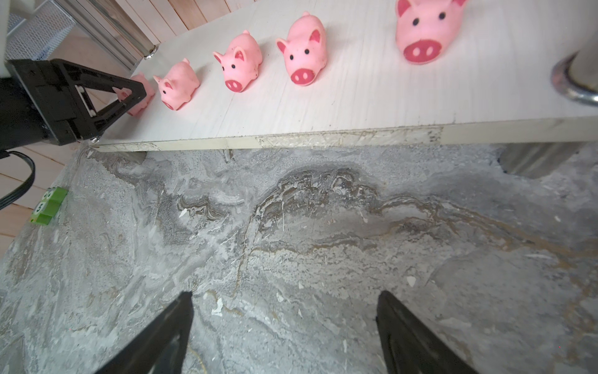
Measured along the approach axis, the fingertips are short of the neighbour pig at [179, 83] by 175 mm.
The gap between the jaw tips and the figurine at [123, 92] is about 286 mm.
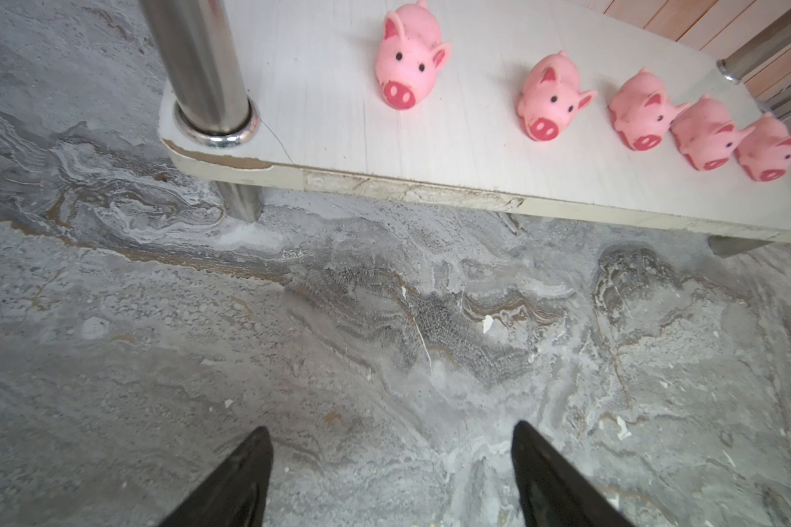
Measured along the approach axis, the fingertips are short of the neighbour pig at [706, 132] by 162 mm.
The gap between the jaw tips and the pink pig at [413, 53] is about 147 mm.
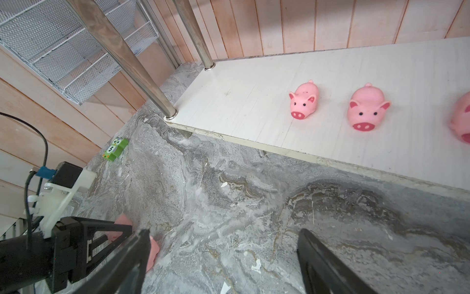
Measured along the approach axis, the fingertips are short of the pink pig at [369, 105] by 106 mm.
